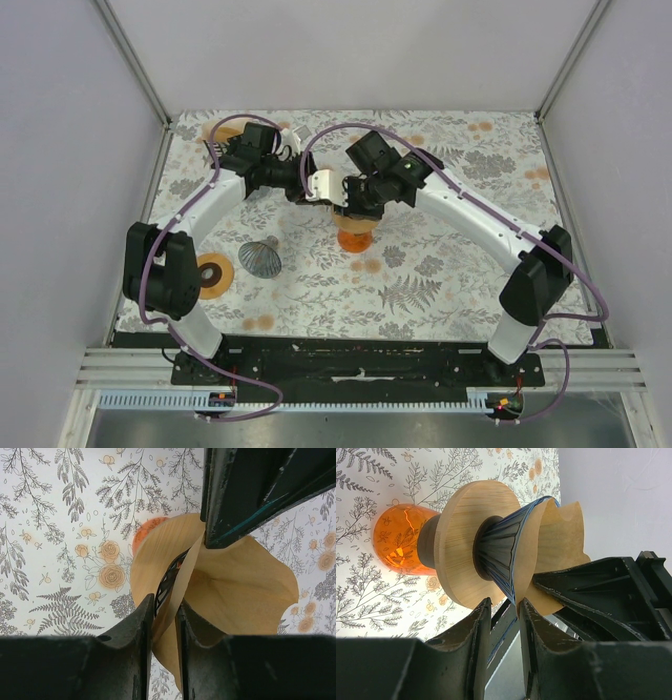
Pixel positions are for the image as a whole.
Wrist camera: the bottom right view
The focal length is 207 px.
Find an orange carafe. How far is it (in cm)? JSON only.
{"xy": [398, 537], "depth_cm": 23.1}
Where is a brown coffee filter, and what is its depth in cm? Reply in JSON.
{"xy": [556, 537], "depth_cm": 19.4}
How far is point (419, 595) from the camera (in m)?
0.299
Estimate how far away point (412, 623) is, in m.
0.300
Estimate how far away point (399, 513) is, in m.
0.239
